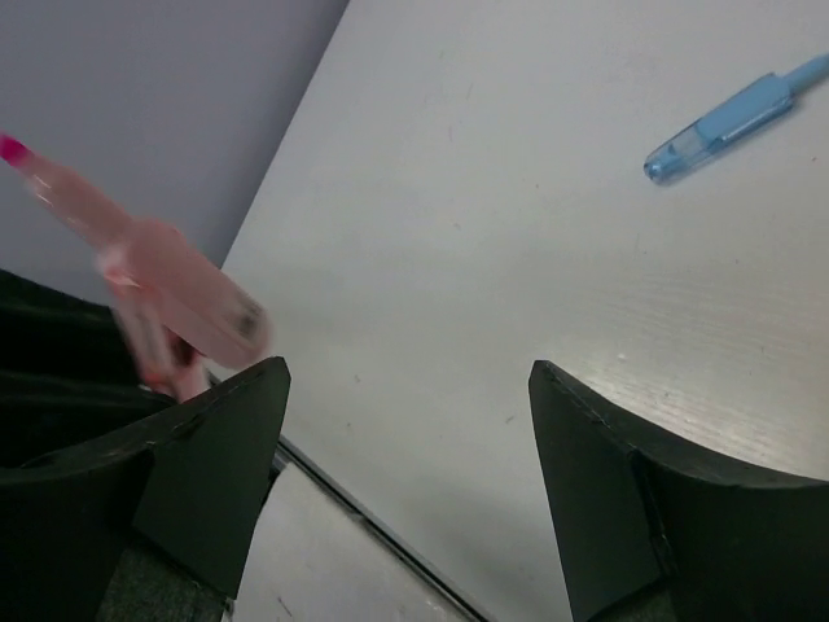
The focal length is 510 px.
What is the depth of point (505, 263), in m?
0.385
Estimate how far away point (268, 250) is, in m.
0.660
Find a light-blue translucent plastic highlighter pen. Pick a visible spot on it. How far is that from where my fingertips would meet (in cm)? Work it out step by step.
Where the fingertips would meet: at (405, 372), depth: about 14.9 cm
Light-blue translucent plastic highlighter pen: at (764, 100), depth: about 28.4 cm
Forward = object depth - fingertip depth = 28.4 - 14.9 = 13.5 cm
Right of the fingertips: about 19.8 cm
Down from the fingertips: about -13.6 cm
Distance = sqrt(forward^2 + right^2 + down^2) = sqrt(13.5^2 + 19.8^2 + (-13.6)^2) = 27.6 cm
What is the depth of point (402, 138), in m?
0.545
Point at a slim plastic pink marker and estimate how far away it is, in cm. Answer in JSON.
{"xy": [179, 310], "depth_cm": 13.3}
